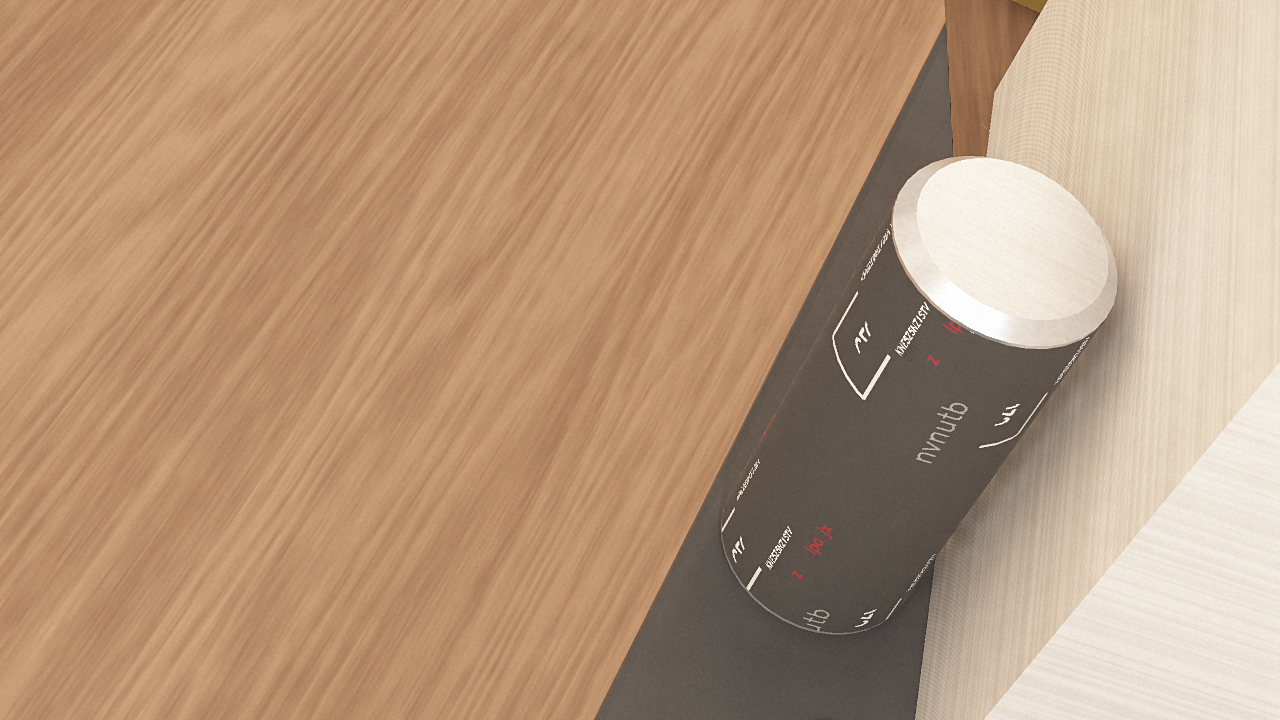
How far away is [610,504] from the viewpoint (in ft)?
5.396

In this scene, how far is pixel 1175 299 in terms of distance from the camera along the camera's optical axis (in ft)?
1.660

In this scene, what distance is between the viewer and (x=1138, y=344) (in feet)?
1.710

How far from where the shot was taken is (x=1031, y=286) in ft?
1.687

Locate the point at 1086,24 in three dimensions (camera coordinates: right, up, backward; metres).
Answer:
(0.124, 0.093, -0.660)

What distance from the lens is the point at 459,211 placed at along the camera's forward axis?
5.781 ft

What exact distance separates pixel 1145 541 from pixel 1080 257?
0.236 feet

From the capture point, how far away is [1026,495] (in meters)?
0.569

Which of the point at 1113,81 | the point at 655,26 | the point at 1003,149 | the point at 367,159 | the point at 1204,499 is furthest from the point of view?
the point at 655,26

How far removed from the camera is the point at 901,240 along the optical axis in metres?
0.516

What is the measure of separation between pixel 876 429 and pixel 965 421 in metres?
0.022

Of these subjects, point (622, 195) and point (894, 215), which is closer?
point (894, 215)

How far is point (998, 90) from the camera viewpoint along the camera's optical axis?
0.743 meters

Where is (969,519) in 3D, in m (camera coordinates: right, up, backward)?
(0.085, -0.041, -0.613)

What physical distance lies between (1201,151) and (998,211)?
1.81 inches

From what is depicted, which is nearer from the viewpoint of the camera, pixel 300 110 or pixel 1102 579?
pixel 1102 579

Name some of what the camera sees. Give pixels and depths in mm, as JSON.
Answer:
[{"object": "can", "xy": [916, 390], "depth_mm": 528}]
